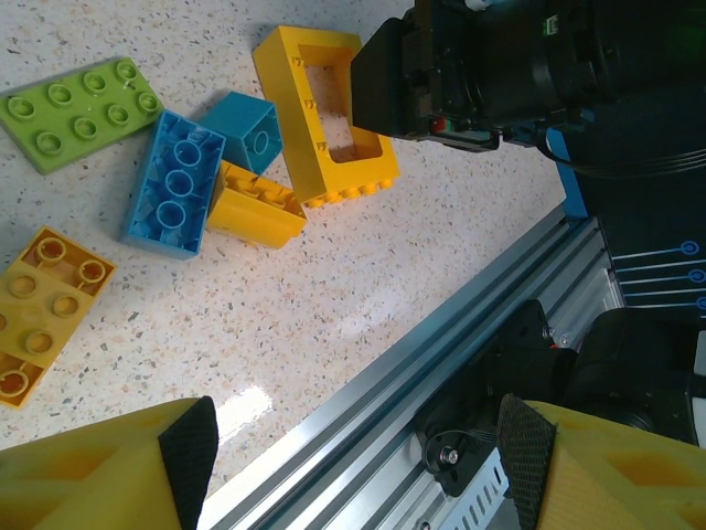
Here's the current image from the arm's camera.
If x were measured rightward from the left edge, which of the smaller teal-blue brick at 245,129 and the image centre would have the higher x, the object or the centre? Format: JSON

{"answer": "the centre"}

Is the list [the orange-yellow studded brick at 39,300, the plain yellow brick at 255,207] already sorted by image x from largest to smallest, with x growing rightward? Format: JSON

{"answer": "no"}

Which sideways direction, right or left, would not bring the gripper nearer to the blue rectangular brick at 177,182 as the camera sees it? Format: JSON

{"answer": "right"}

If a crop mistakenly cut the smaller teal-blue brick at 245,129 out of the photo, which half was kept, right or left? Format: JSON

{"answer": "right"}

Horizontally speaking, is the orange-yellow studded brick at 39,300 between the blue rectangular brick at 177,182 and the right edge of the image? Format: JSON

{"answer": "no"}

Suppose you stand behind the camera facing the same way. Which shoulder, right or left, is the flat green studded plate at 77,108 closer to? Format: JSON

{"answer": "left"}

